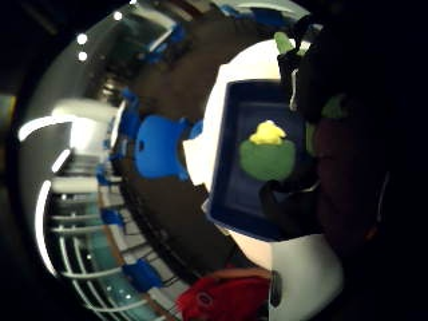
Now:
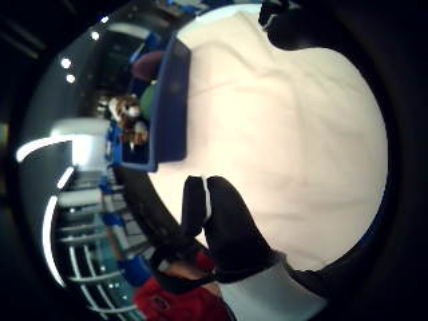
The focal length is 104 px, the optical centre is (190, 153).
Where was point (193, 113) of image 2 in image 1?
hidden
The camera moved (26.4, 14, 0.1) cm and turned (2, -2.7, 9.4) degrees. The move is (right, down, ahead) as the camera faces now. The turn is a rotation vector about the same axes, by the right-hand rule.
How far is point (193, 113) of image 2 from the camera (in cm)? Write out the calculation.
Same point in image 1: hidden, so can't triangulate
Estimated depth ≈ 22.8 cm
